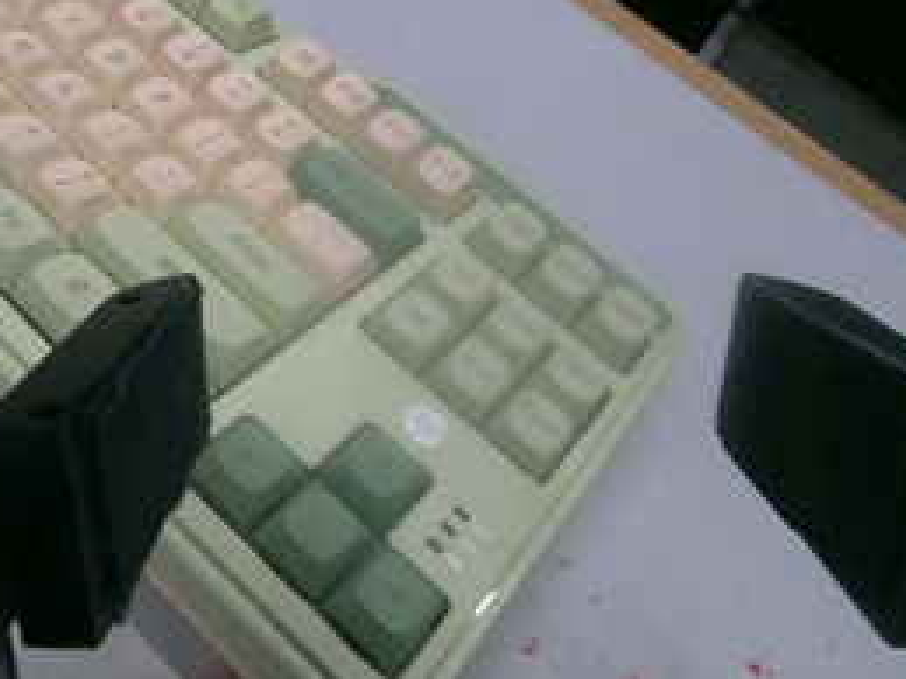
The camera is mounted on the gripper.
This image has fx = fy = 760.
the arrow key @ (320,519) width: 1.7 cm
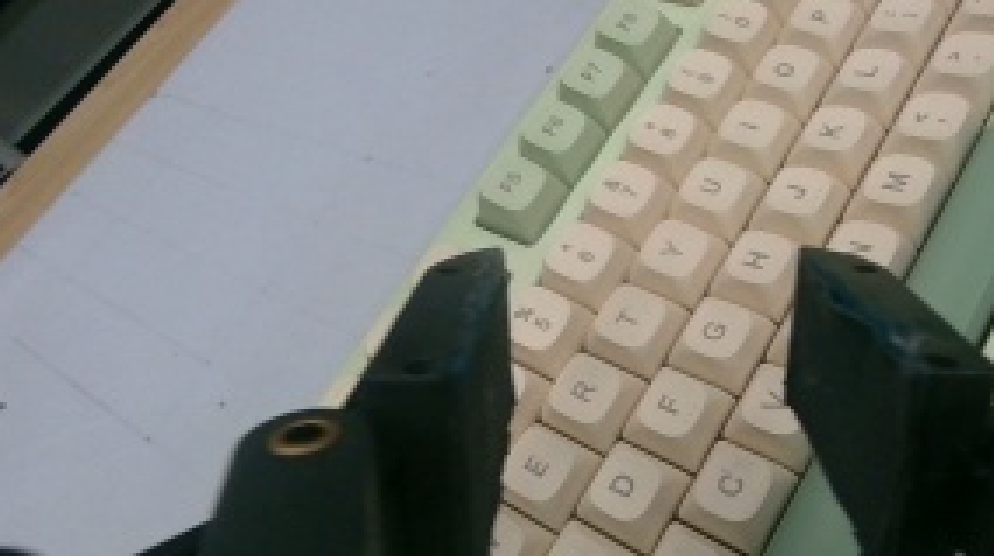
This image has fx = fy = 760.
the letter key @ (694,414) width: 1.6 cm
